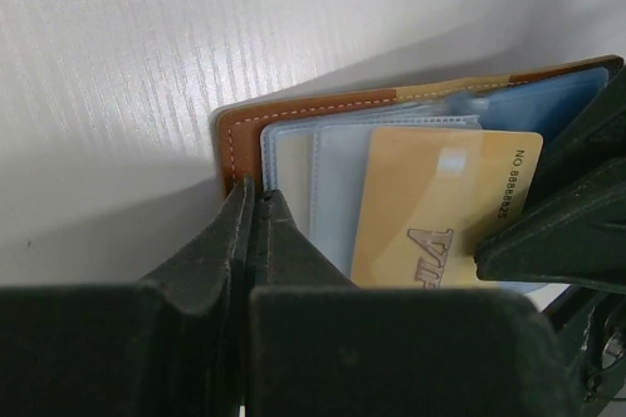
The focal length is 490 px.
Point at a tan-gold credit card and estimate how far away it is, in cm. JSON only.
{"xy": [445, 189], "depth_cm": 14.9}
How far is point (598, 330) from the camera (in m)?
0.345
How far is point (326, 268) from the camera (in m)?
0.085
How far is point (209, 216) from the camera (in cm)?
14.8
